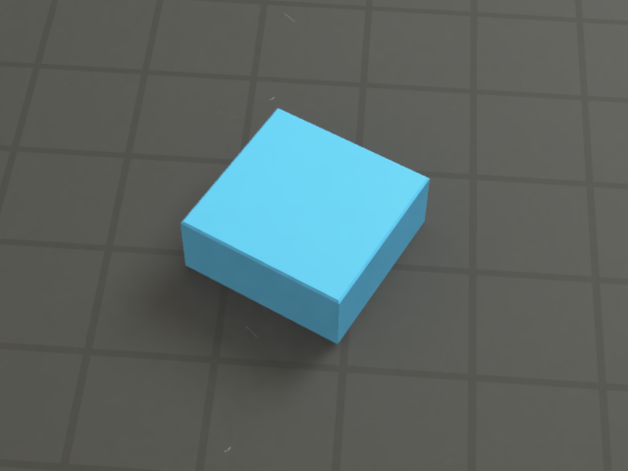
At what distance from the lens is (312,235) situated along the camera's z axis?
462mm

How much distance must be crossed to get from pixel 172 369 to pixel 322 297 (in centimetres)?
5.9

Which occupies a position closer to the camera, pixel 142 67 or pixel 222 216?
pixel 222 216

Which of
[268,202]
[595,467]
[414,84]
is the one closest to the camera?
[595,467]

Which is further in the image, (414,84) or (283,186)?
(414,84)

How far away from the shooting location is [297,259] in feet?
1.496

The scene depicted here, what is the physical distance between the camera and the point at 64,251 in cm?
49.1

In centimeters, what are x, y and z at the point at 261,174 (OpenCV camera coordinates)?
(-1.9, -2.2, 47.8)

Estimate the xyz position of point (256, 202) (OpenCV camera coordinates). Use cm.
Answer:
(-2.0, -1.2, 47.1)

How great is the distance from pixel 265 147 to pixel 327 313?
7.0cm

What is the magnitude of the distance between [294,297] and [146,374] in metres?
0.058

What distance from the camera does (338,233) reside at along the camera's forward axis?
0.463 metres

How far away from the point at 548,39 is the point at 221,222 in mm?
177

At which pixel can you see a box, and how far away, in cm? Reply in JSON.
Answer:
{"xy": [305, 224], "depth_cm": 46.5}

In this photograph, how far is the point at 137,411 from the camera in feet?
1.479

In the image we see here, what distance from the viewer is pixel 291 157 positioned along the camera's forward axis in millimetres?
483

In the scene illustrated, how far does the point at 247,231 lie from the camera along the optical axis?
0.463 meters

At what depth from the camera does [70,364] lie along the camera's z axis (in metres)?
0.462
